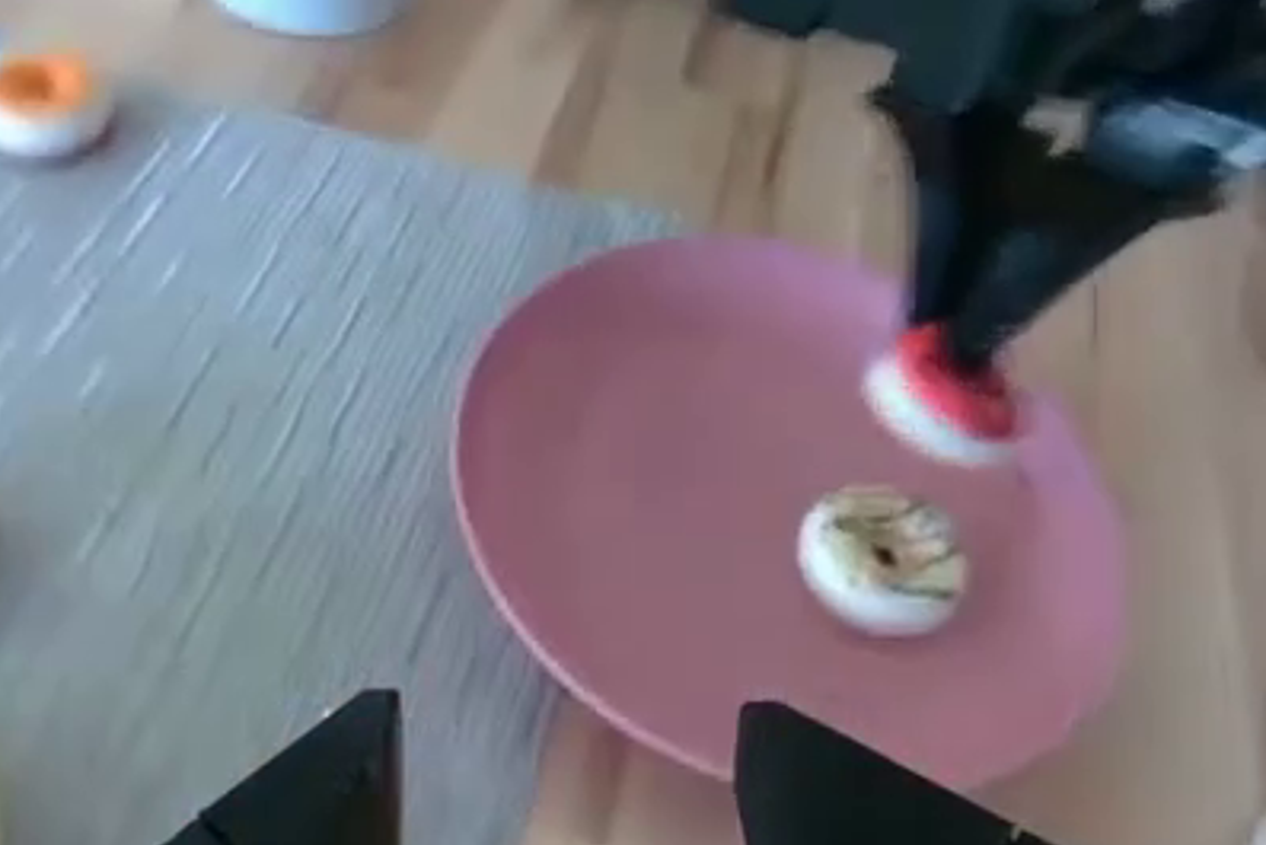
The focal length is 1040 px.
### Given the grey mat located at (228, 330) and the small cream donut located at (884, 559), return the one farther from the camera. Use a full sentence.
Of the grey mat located at (228, 330) and the small cream donut located at (884, 559), the camera is farther from the grey mat.

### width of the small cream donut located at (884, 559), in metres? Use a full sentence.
In reality, the small cream donut located at (884, 559) is 0.048 m wide.

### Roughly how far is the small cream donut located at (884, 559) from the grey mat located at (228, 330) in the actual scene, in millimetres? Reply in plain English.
Straight-line distance, the small cream donut located at (884, 559) to the grey mat located at (228, 330): 221 mm.

